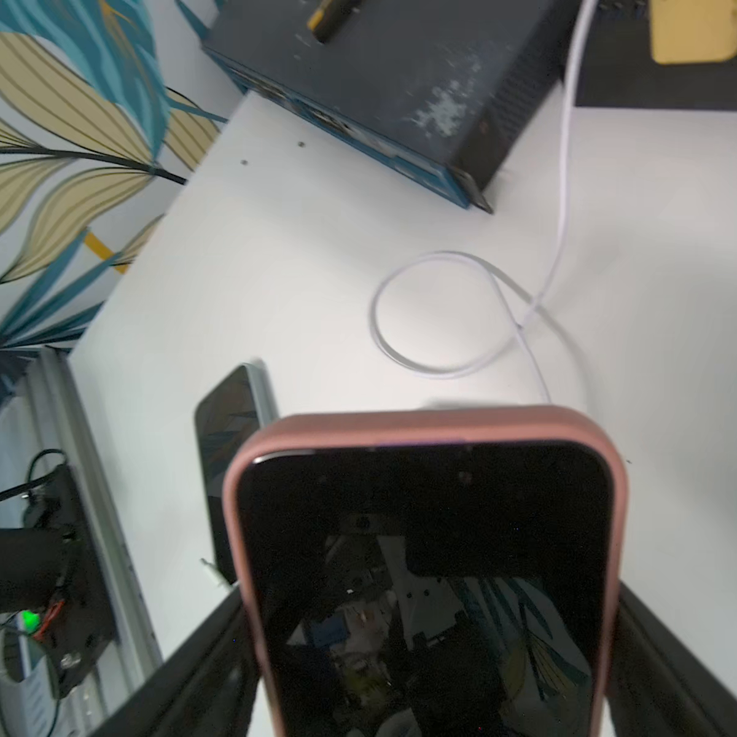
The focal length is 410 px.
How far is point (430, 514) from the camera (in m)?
0.07
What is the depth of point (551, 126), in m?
0.28
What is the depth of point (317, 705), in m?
0.08
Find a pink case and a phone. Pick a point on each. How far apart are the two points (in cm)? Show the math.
Pink case: at (506, 423), depth ≈ 7.2 cm
Phone: at (428, 533), depth ≈ 7.6 cm
Gap across the image ≈ 2.4 cm
Depth gap = 7.6 - 7.2 = 0.4 cm
Total distance = sqrt(gap across the image^2 + depth gap^2) = sqrt(2.4^2 + 0.4^2) = 2.4 cm
